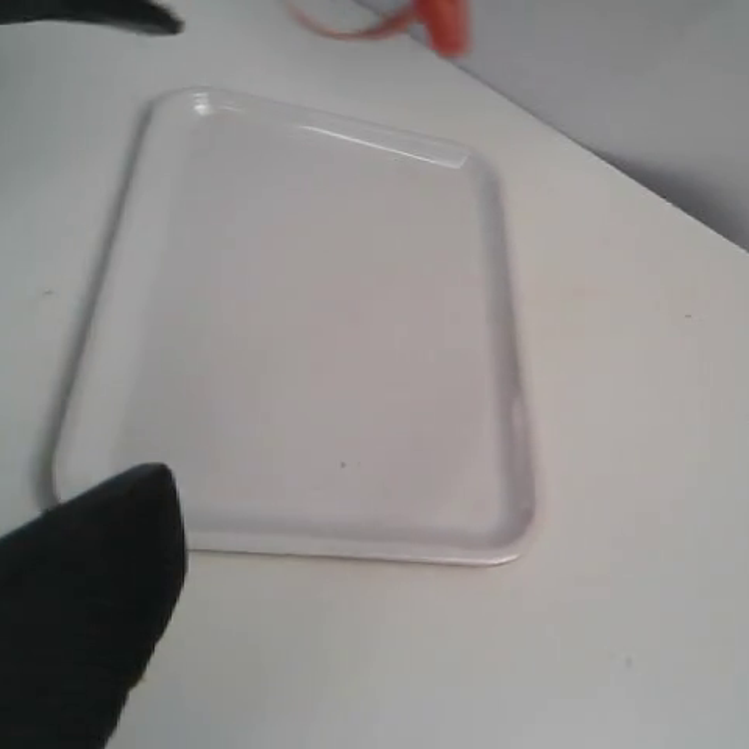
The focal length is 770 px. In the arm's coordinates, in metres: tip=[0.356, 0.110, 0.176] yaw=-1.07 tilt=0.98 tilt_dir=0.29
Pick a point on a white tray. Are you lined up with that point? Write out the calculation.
White tray: at (303, 342)
Spot straight below the gripper: (309, 729)
Offset right in the image: about -0.023 m
Offset up in the image: about 0.163 m
Image right, in the arm's axes = (cos(yaw), sin(yaw)) = (cos(-1.07), sin(-1.07)) = (0.480, -0.877)
Image up, in the arm's axes = (-sin(yaw), cos(yaw)) = (0.877, 0.480)
Move = offset right * image right + offset up * image up = -0.023 * (0.480, -0.877) + 0.163 * (0.877, 0.480) = (0.132, 0.098) m
Target = tip + move = (0.356, 0.110) + (0.132, 0.098) = (0.488, 0.208) m
Length of the move = sqrt(0.132^2 + 0.098^2) = 0.164 m
Lined up (within 0.02 m)? 0.164 >= 0.02, so no
